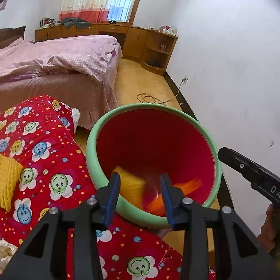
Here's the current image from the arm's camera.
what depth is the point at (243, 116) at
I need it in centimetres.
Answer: 69.2 centimetres
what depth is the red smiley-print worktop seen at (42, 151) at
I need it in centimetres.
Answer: 17.0 centimetres
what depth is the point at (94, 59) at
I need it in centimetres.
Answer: 59.8 centimetres
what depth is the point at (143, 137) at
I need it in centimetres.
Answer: 32.6 centimetres
